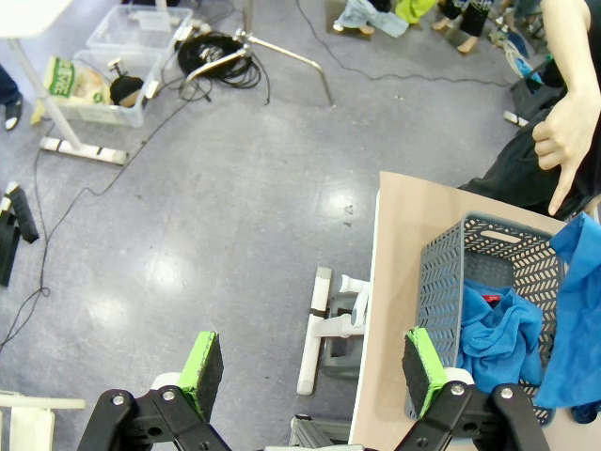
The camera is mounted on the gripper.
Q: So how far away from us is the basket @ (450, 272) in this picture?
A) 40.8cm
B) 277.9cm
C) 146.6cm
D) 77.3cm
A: A)
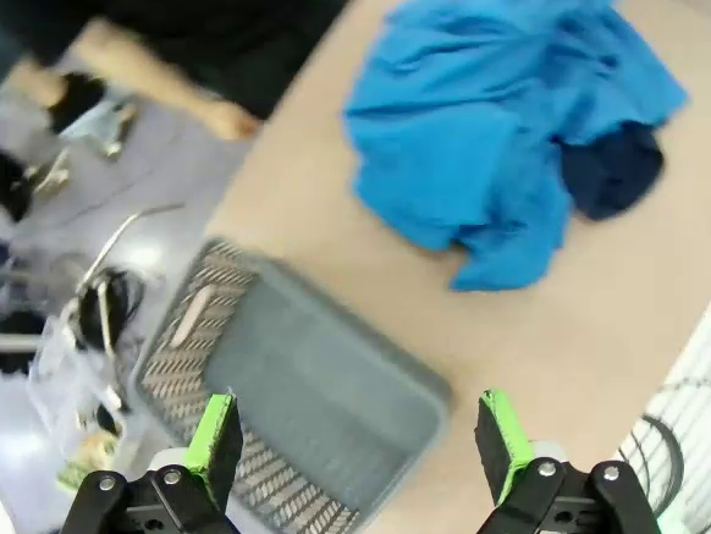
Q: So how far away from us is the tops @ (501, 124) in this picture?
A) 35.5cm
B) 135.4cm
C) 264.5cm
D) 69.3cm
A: A)
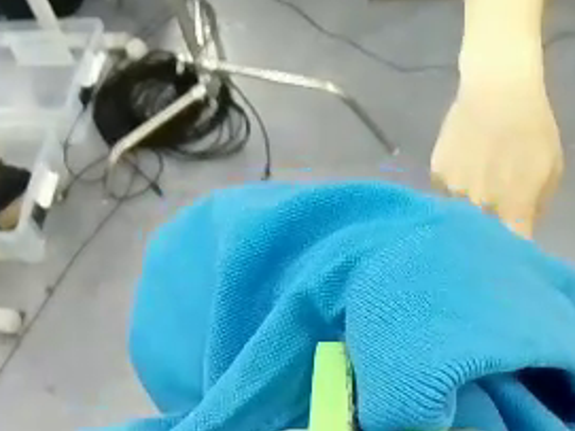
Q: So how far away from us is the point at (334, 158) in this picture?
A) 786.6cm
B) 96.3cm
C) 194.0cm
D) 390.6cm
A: C)
